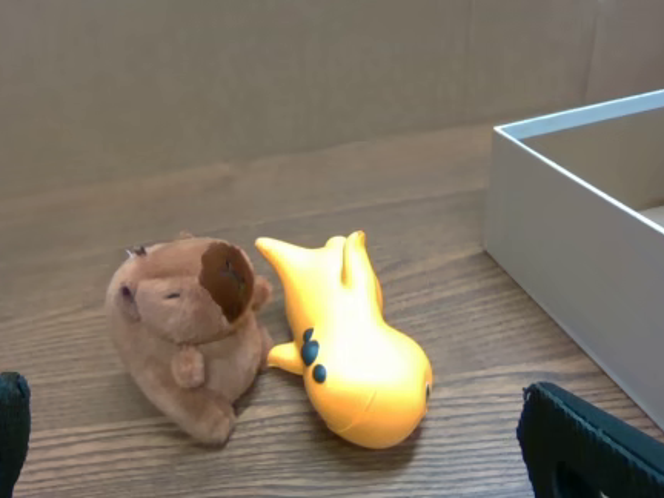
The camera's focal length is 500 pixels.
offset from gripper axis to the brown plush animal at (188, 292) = 4.5cm to the left, 6.7cm down
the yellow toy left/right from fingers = 3.8cm to the right
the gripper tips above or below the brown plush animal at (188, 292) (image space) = below
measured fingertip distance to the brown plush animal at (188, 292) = 15.7cm
